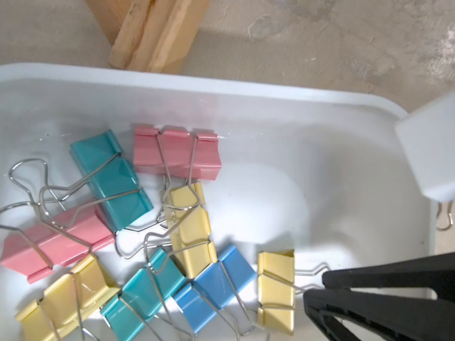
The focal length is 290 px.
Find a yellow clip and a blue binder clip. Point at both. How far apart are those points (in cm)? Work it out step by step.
Yellow clip: pixel (97, 285), depth ≈ 16.4 cm
Blue binder clip: pixel (208, 294), depth ≈ 18.1 cm
Offset in the image plane ≈ 6.1 cm
Depth offset = 18.1 - 16.4 = 1.7 cm
Distance = sqrt(offset in the image plane^2 + depth offset^2) = sqrt(6.1^2 + 1.7^2) = 6.3 cm
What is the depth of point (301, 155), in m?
0.20
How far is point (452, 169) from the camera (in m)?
0.08
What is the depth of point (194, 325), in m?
0.18
